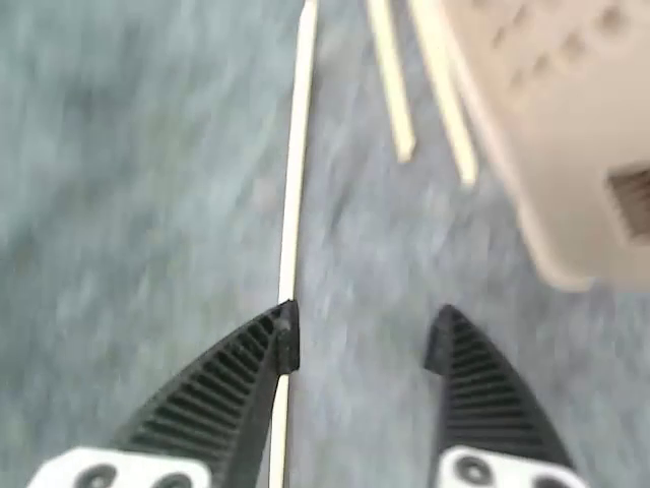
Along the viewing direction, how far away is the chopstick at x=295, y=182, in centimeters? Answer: 18.8 centimeters or so.
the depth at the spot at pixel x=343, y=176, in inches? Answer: I'd say 7.5 inches.
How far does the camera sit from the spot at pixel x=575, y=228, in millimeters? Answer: It's roughly 168 millimeters from the lens.
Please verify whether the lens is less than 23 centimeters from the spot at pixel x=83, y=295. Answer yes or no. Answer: yes
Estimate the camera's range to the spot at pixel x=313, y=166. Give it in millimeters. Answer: About 188 millimeters from the camera.
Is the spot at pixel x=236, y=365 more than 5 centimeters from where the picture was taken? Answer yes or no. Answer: yes
